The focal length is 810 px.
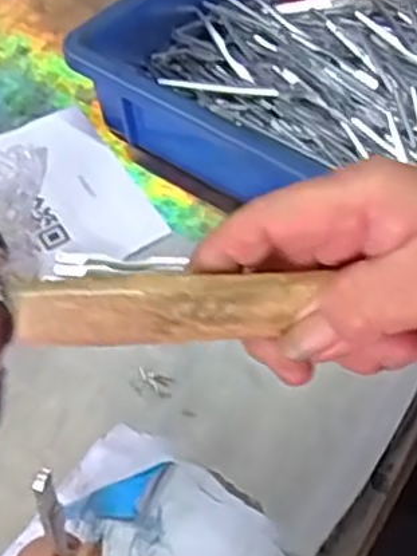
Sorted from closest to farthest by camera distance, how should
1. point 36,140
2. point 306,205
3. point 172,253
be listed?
point 306,205 < point 172,253 < point 36,140

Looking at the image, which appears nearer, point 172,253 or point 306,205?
point 306,205

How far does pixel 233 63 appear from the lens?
575 millimetres

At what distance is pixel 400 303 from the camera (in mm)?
239

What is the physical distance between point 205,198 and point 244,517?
9.44 inches

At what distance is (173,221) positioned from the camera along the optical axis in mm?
536

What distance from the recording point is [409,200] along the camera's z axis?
24.0 centimetres

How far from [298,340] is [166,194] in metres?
0.312

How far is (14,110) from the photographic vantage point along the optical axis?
1.978 ft

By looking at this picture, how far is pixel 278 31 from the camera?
59.7 centimetres

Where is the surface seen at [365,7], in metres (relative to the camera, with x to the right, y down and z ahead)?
(0.123, -0.213, 0.618)

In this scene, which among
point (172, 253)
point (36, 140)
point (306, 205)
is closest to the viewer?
point (306, 205)

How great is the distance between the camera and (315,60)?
56.8 centimetres

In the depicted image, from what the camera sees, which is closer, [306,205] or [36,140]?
[306,205]

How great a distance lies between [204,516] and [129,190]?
24.5cm

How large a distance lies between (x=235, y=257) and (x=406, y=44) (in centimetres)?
39.9

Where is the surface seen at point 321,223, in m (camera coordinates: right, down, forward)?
(0.034, -0.017, 0.244)

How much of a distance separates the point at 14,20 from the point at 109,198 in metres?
0.212

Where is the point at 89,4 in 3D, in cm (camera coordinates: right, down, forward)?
(-10.1, -23.1, 68.1)

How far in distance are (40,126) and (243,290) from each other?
373mm

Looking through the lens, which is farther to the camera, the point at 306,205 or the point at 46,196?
the point at 46,196

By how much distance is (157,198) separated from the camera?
0.549 meters

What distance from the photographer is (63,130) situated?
579 mm
